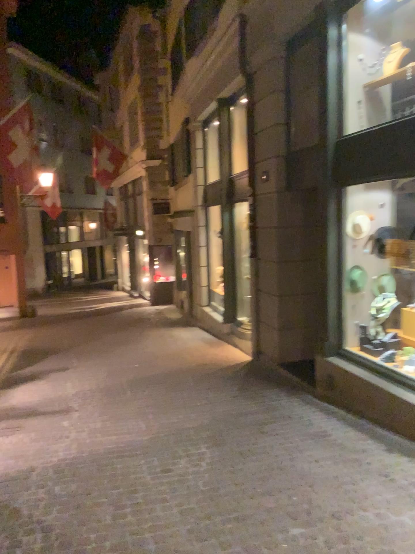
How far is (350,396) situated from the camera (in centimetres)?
469

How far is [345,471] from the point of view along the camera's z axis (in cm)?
336

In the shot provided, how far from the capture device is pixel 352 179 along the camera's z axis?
468 cm

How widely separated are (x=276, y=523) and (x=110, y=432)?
6.79 feet

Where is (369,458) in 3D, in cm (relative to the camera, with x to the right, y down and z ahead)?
(125, 144, 355)

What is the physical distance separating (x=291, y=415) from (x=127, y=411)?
173 cm

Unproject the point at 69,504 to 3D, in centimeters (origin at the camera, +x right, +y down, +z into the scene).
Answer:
(-93, 158, 312)

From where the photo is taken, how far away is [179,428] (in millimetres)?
4414

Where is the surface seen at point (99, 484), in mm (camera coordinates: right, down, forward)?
(-786, 1566, 3383)

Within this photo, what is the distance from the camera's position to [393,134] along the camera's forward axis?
4.16 metres

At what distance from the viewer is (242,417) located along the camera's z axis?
4.61 m

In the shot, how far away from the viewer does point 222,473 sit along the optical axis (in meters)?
3.45

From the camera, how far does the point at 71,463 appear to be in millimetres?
3766

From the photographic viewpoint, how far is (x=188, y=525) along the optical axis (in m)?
2.84
